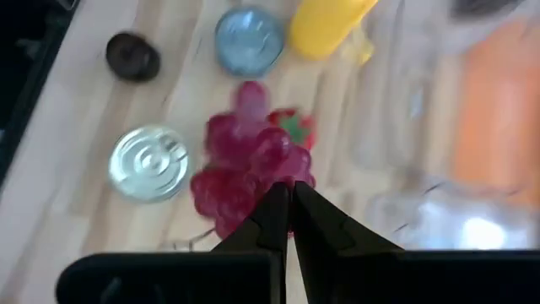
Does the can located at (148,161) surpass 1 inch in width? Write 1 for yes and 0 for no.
1

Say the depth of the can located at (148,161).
11.4 inches

